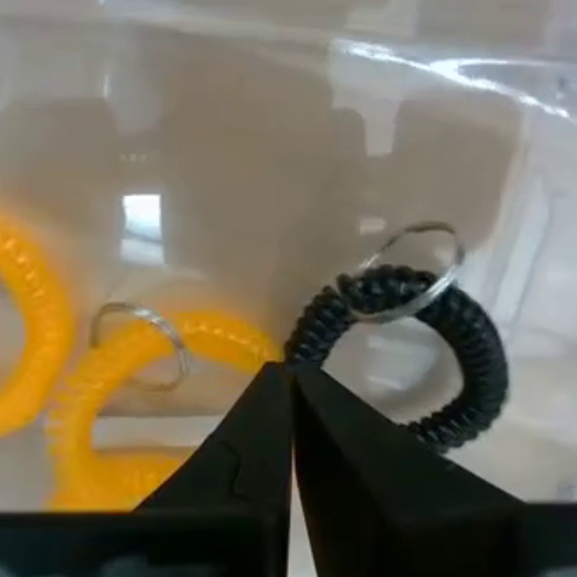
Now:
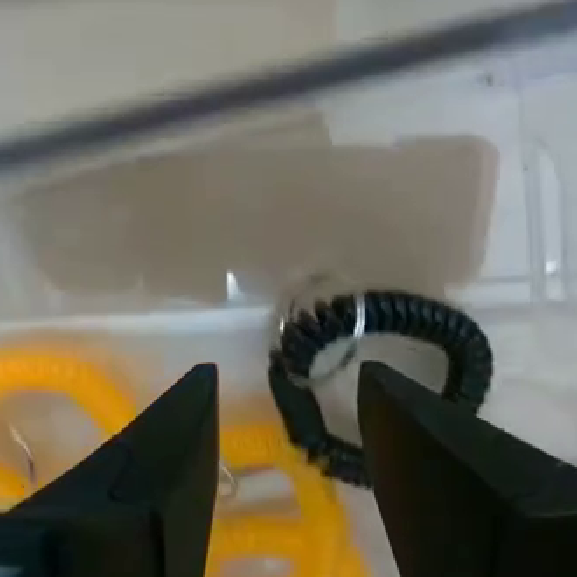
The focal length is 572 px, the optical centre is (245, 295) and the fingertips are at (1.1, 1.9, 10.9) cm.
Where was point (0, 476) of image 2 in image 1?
out of view
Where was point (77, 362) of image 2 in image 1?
[17, 240]
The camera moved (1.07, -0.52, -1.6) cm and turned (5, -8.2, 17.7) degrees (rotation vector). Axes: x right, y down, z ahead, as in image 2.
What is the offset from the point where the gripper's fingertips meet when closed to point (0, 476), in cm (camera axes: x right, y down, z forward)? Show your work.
Same point in image 1: out of view, so can't triangulate
Depth by eye ≈ 15.1 cm
Right of the camera = (x − centre x) × depth / focal length = (0 − 245) × 15.1 / 572 = -6.5 cm
Down from the camera = (y − centre y) × depth / focal length = (476 − 295) × 15.1 / 572 = 4.8 cm
From the fingertips = (right, down, depth) − fingertips = (-6.5, 4.8, 15.1) − (1.1, 1.9, 10.9) = (-7.6, 2.9, 4.2) cm
Between the fingers? no
